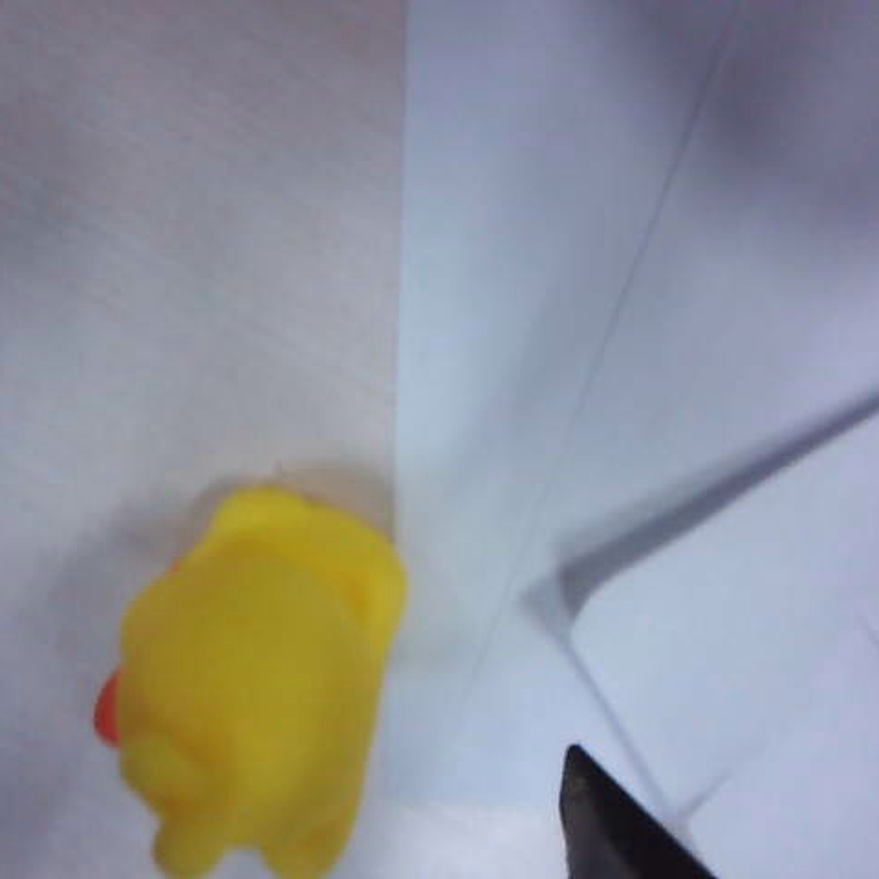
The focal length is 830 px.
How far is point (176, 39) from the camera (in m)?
0.129
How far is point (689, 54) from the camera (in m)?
0.124
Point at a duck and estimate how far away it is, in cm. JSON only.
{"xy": [255, 704], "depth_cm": 9.8}
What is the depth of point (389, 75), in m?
0.128
